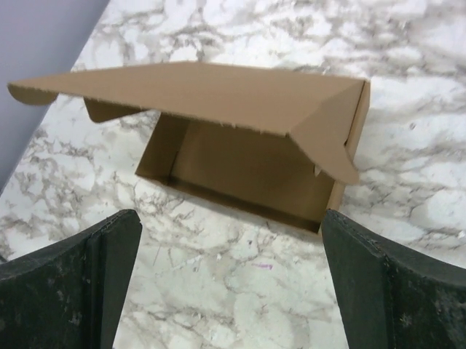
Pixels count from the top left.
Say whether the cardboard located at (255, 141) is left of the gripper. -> No
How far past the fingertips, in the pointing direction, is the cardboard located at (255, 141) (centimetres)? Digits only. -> 24.3
